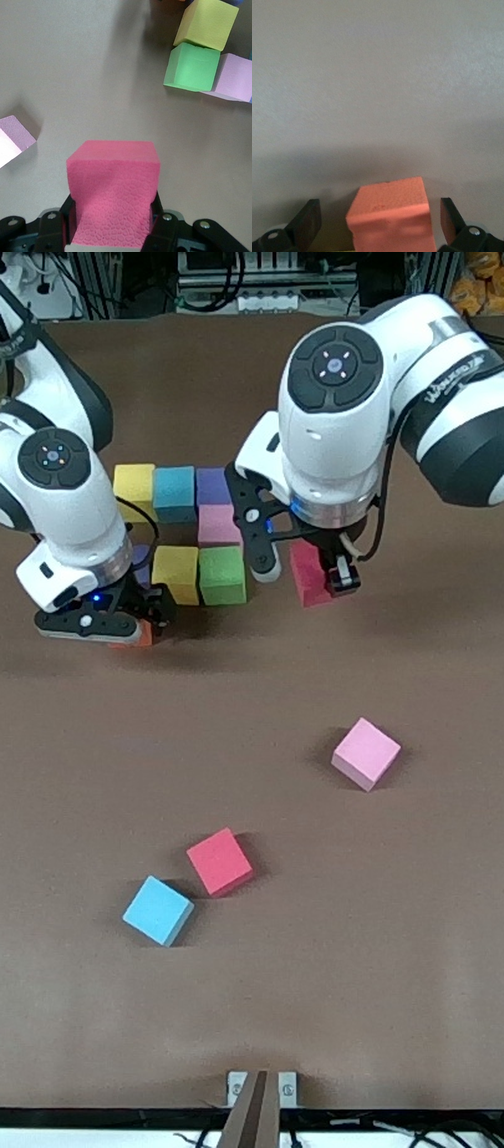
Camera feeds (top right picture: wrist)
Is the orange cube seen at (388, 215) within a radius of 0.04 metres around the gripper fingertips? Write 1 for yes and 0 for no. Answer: 1
